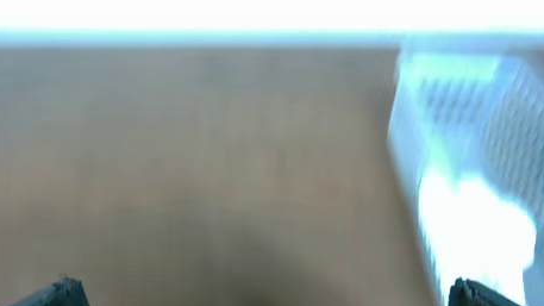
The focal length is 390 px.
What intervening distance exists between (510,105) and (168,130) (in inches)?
14.53

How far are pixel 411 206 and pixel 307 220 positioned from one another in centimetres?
9.7

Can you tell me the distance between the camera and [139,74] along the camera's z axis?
0.550 meters

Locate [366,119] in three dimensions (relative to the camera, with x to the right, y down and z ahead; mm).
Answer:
(119, -42, 495)

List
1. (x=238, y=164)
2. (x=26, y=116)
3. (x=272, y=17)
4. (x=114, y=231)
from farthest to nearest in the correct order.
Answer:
(x=272, y=17)
(x=26, y=116)
(x=238, y=164)
(x=114, y=231)

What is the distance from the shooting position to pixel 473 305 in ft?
0.273

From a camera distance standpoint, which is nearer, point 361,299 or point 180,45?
point 361,299

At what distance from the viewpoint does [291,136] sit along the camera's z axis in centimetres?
46.1

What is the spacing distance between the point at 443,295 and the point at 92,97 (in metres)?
0.459

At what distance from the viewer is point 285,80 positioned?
55.9 cm

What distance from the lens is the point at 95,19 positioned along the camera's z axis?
0.559 m

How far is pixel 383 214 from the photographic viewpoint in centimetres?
37.5

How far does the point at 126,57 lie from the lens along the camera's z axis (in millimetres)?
588

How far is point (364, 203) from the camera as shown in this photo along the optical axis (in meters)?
0.386

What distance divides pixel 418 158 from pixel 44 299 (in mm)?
306

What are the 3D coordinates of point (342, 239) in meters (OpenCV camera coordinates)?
(0.063, 0.079, 0.350)

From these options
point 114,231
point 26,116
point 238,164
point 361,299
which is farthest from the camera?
point 26,116

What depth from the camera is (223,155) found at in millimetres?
430

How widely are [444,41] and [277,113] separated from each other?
1.120 feet

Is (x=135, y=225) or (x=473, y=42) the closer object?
(x=135, y=225)

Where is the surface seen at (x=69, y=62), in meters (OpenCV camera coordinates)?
(-0.300, -0.134, 0.566)

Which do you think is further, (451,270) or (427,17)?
(427,17)
